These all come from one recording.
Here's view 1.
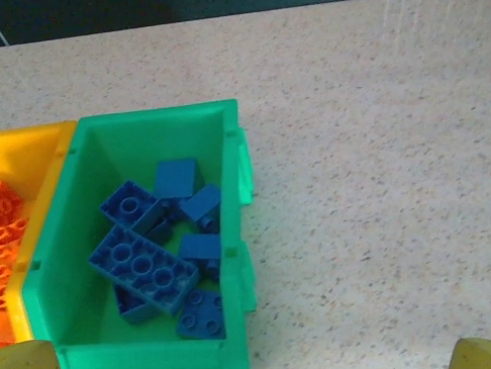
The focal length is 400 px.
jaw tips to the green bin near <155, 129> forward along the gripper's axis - 219 mm
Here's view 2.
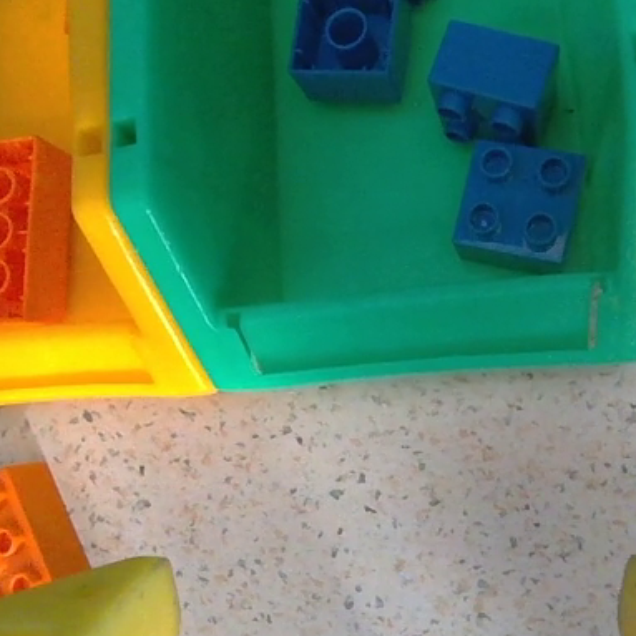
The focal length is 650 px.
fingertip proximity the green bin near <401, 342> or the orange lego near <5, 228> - The green bin
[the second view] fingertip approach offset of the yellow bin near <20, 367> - 102 mm
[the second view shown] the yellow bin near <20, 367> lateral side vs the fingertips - Left
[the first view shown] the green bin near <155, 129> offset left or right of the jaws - Left: 70 mm
